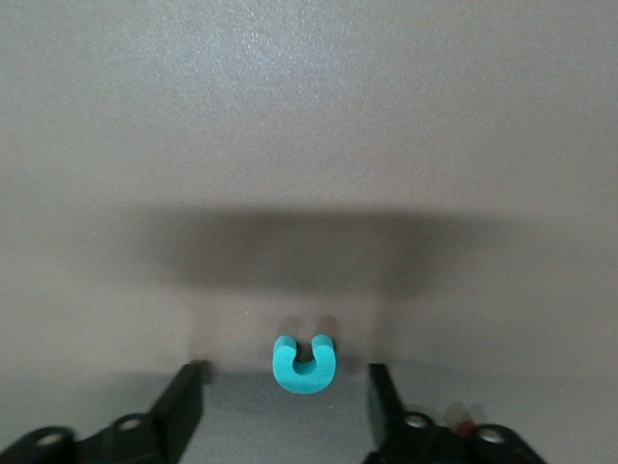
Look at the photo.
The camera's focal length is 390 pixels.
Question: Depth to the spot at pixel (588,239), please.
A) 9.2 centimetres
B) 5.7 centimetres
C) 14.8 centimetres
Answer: C

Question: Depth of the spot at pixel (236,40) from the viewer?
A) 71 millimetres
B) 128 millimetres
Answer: B

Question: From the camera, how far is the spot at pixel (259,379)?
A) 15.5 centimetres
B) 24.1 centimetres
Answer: A

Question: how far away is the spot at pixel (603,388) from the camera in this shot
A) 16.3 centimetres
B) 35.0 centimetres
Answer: A

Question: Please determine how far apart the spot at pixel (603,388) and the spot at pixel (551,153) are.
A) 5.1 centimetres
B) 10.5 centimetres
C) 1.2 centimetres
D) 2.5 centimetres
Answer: B

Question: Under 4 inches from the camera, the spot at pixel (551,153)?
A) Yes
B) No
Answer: B

